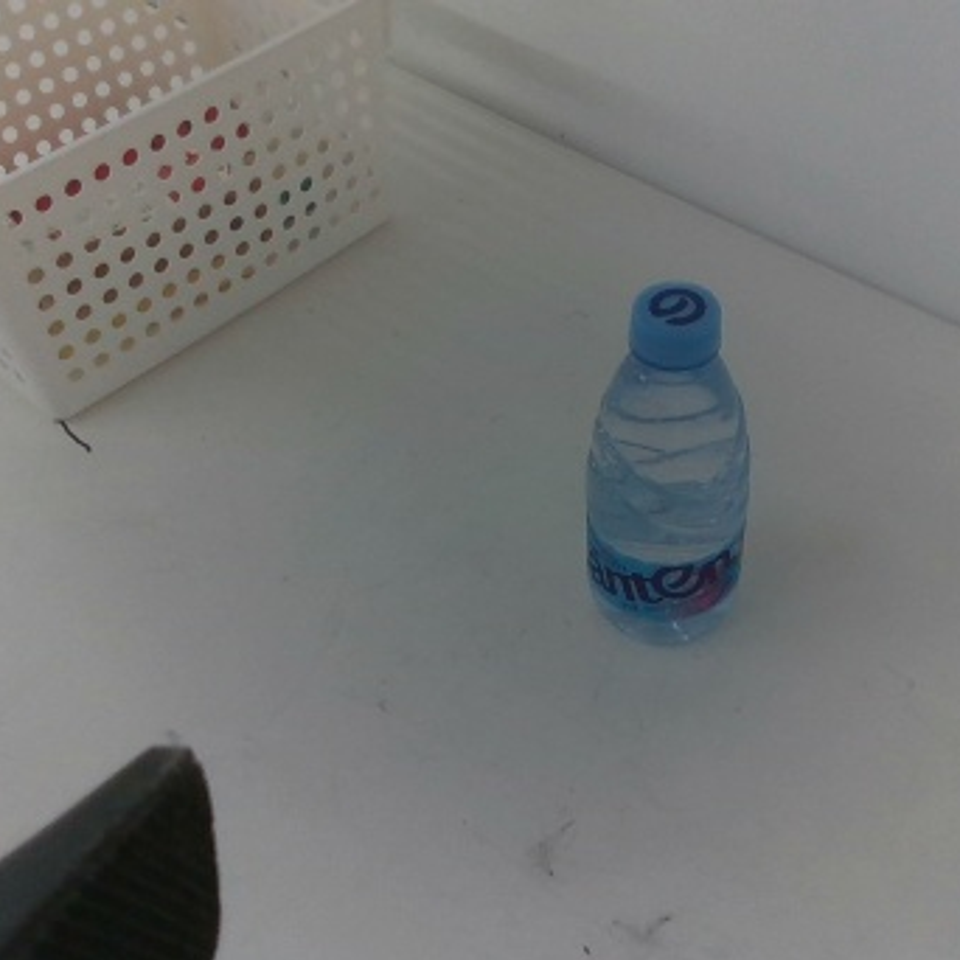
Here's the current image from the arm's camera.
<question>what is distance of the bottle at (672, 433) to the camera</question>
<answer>450 mm.</answer>
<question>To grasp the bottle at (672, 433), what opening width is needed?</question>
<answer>59 mm.</answer>
